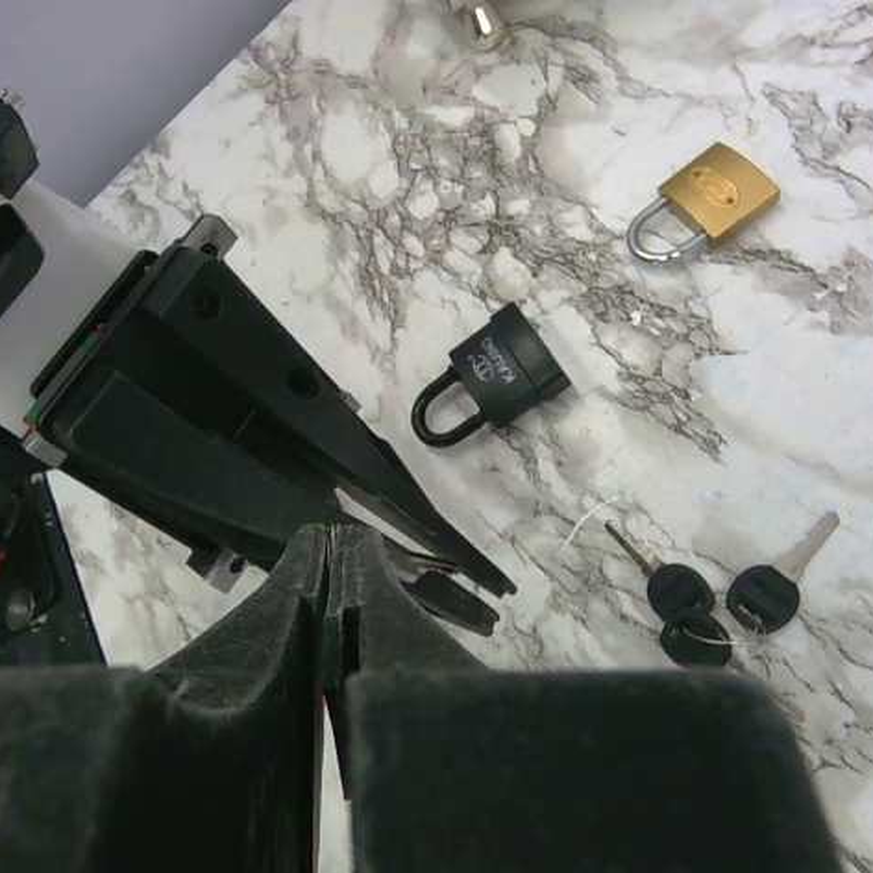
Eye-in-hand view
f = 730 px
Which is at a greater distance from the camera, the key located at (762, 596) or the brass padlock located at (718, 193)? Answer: The brass padlock is the farther one.
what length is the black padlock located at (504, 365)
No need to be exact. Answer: That's around 0.09 m.
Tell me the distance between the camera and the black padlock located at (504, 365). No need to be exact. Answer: The camera is 0.39 m from the black padlock located at (504, 365).
